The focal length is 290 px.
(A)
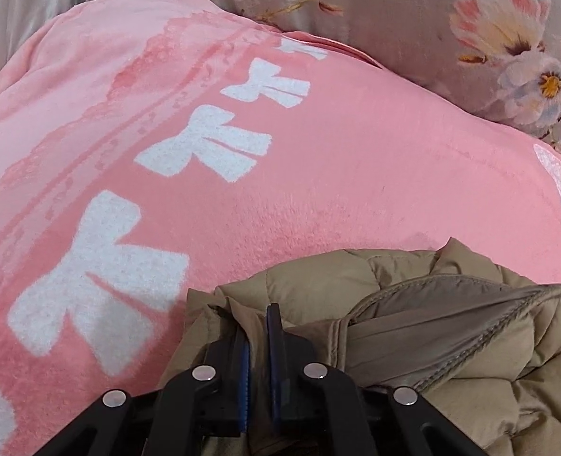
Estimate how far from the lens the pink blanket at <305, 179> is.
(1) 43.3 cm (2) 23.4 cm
2

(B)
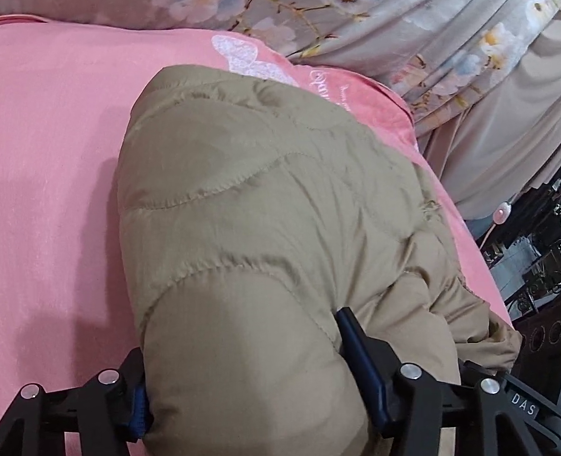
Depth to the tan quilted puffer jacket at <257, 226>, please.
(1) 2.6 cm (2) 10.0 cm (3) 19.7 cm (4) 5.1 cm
2

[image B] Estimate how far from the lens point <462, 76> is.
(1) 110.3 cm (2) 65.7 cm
2

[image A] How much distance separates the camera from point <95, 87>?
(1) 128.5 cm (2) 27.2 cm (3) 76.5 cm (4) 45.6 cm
2

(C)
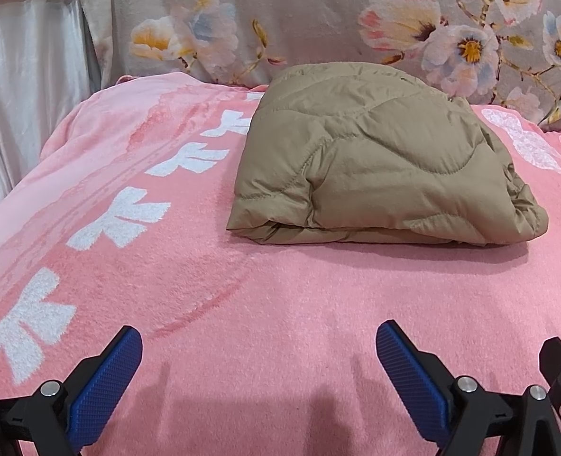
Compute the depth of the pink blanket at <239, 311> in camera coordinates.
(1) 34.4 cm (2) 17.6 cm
2

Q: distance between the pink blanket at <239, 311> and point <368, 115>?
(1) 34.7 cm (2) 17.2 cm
2

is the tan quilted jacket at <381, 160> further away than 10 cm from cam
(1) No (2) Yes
2

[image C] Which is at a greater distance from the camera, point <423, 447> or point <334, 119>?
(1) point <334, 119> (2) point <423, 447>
1

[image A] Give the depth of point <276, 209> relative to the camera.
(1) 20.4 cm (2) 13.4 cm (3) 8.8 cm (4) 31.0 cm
1

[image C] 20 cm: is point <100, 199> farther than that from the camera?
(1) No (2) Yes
2

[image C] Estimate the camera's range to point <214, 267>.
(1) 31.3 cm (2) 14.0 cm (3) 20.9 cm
3

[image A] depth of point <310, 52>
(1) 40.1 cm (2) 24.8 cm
1

